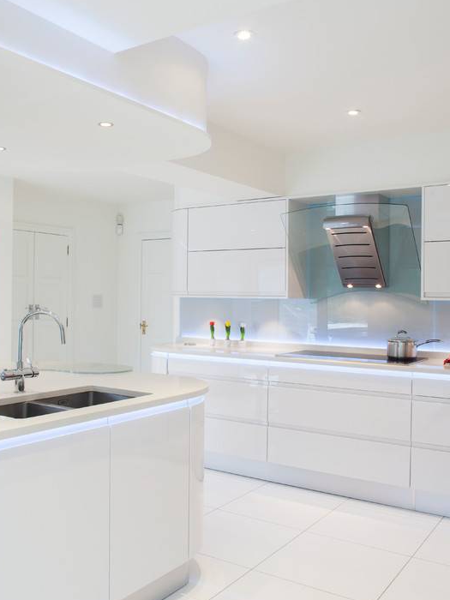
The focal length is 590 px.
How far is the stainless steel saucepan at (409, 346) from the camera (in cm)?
412.9
